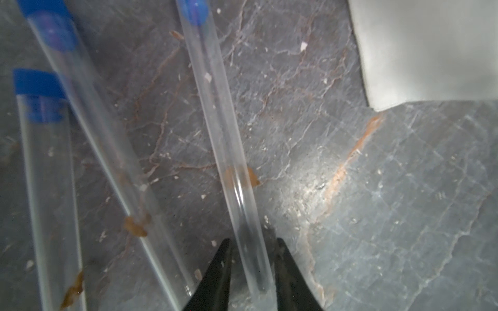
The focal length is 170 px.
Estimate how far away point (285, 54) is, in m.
0.091
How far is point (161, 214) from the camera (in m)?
0.092
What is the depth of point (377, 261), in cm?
10.2
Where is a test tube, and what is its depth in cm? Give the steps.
Pixel: (196, 16)
Edge pixels: (214, 156), (243, 150)
Size in the image = sqrt((243 - 214)^2 + (156 - 150)^2) = 30 px
Physical size ≈ 1.5 cm
Distance from the camera = focal length * physical size / size in the image = 170 * 1.5 / 30 = 8.5 cm
